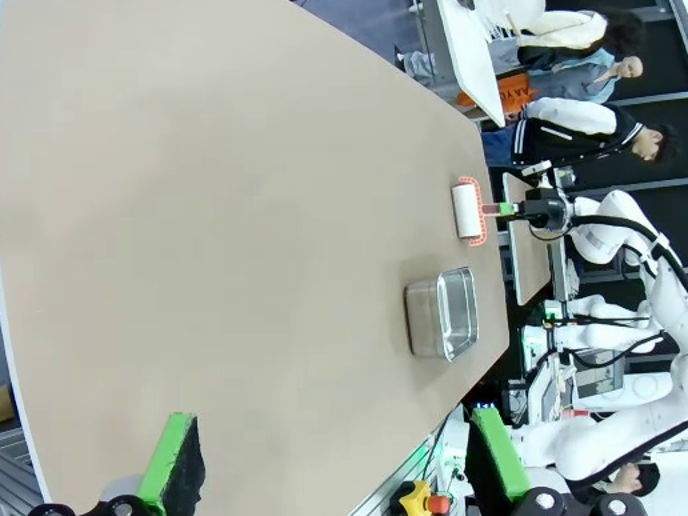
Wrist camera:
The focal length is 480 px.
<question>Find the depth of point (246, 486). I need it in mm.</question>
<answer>Looks like 365 millimetres.</answer>
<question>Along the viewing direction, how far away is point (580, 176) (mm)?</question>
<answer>It's 4301 millimetres away.</answer>
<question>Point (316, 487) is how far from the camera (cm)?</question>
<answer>44.7 centimetres.</answer>
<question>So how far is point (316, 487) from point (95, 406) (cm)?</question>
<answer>Best guess: 26.3 centimetres.</answer>
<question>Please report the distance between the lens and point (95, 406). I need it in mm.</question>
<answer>265 millimetres, roughly.</answer>
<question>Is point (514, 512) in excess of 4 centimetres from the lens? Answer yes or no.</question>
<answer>Yes</answer>
